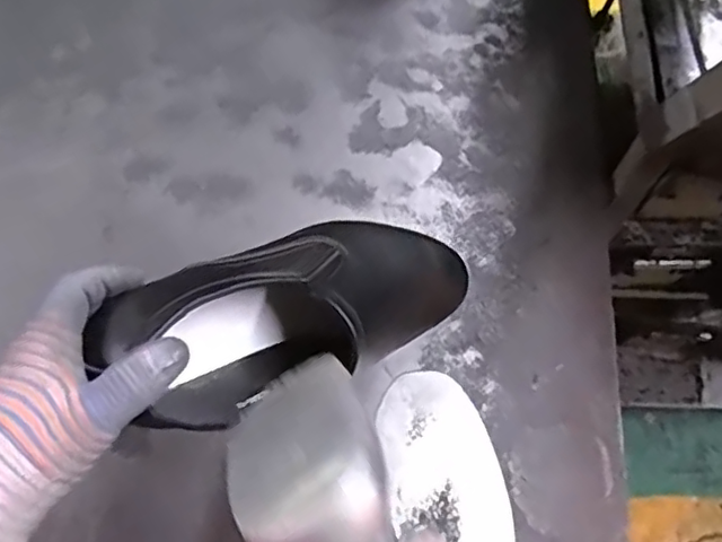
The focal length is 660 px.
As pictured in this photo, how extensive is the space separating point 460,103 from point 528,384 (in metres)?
0.311

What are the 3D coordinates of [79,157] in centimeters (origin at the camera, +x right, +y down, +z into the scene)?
(-29.5, -11.9, 69.0)

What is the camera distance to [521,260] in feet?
2.103

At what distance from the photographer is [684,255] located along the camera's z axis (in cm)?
81.3

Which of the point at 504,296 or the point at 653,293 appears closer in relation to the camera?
the point at 504,296

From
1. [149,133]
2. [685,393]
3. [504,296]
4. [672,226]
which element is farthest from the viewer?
[685,393]

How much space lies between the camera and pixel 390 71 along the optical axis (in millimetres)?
727

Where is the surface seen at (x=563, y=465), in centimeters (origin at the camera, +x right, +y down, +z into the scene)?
(17.5, 16.8, 57.0)

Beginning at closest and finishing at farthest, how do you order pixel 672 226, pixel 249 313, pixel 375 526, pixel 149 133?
pixel 375 526
pixel 249 313
pixel 149 133
pixel 672 226

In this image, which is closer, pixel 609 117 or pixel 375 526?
pixel 375 526

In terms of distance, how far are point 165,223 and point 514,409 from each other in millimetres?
386

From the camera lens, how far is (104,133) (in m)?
0.691

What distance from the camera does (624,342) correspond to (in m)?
1.177

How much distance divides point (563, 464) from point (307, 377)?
0.338 metres

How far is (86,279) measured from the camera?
35.6 cm

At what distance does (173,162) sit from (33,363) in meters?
0.404

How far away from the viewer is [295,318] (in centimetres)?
46.3

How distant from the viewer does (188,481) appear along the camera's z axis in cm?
57.0

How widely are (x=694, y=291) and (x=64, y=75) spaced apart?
851 mm

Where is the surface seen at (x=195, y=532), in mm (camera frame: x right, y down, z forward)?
(-141, 223, 563)

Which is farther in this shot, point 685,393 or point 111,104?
point 685,393

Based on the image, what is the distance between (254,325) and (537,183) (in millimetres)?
363

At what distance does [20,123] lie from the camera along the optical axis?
698 millimetres
